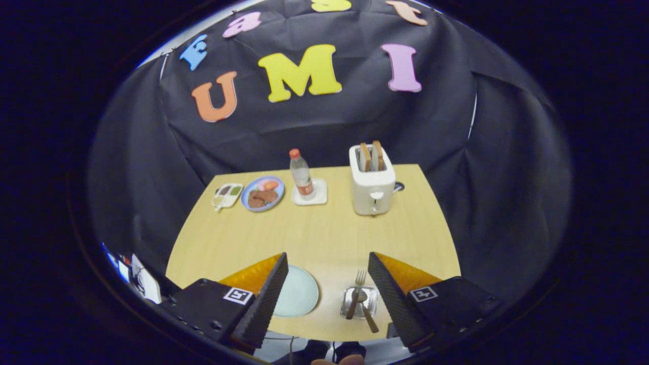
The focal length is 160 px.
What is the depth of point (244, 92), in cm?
57.9
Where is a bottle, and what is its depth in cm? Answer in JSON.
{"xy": [301, 175], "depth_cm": 51.4}
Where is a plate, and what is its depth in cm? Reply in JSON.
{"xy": [300, 291], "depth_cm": 33.9}
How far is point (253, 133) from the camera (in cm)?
73.5
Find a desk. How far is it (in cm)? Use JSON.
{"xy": [324, 233], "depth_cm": 48.7}
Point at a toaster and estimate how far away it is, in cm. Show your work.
Position in the image: (372, 185)
Opposite edges: (352, 181), (395, 177)
Size in pixels = √((395 − 352)² + (181 − 177)²) = 43 px
True size ≈ 11.6 cm
Depth = focal length × true size ÷ size in pixels = 160 × 11.6 ÷ 43 = 43.2 cm
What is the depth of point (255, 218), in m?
0.556
